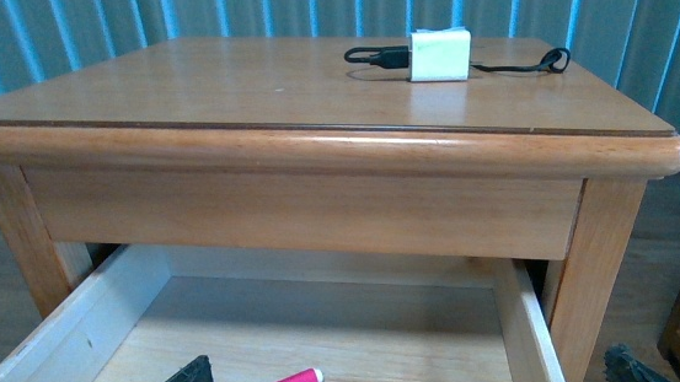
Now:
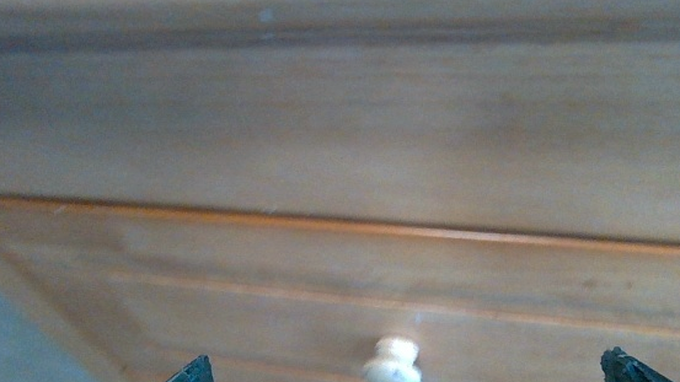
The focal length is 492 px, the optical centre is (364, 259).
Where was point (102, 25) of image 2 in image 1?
[193, 162]
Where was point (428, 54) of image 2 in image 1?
[312, 179]
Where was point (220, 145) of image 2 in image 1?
[225, 213]
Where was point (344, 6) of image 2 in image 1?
[285, 162]
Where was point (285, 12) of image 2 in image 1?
[264, 162]
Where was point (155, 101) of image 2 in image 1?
[200, 192]
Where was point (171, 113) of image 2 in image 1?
[206, 198]
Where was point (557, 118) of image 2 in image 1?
[359, 202]
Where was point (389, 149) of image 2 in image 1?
[298, 215]
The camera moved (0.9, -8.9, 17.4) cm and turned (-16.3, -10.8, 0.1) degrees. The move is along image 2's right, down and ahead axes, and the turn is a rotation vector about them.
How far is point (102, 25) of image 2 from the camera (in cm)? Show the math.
Match in image 1: (193, 162)
Lens distortion: small
With the camera's turn undone = (193, 162) rotated by (16.3, 10.8, -0.1) degrees = (280, 12)
Parallax in x = 280 - 102 = 178 px
Pixels from centre = 280 - 364 = -84 px
Depth = (focal length * move right - pixels from centre * move ahead) / parallax = (492 * 0.9 - (-84) * 17.4) / 178 = (442.8 - (-1461.6)) / 178 = 1904.4 / 178 = 10.7 cm
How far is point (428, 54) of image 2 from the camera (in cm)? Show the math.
Match in image 1: (312, 179)
Lens distortion: small
With the camera's turn undone = (312, 179) rotated by (16.3, 10.8, -0.1) degrees = (405, 24)
Parallax in y = 24 - 54 = -30 px
Pixels from centre = 24 - 259 = -235 px
Depth = (focal length * move down - pixels from centre * move ahead) / parallax = (492 * (-8.9) - (-235) * 17.4) / (-30) = (-4378.8 - (-4089)) / (-30) = -289.8 / (-30) = 9.7 cm
